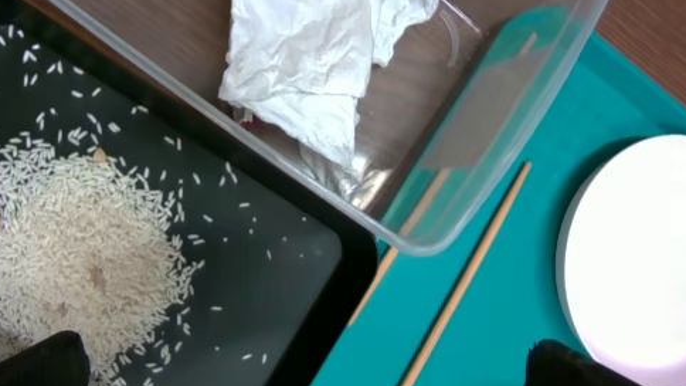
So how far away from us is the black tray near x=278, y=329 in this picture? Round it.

29 cm

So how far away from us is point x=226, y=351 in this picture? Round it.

28 cm

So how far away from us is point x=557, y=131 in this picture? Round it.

34 cm

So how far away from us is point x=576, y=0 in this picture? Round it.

25 cm

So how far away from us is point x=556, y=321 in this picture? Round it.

34 cm

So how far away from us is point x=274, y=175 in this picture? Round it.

28 cm

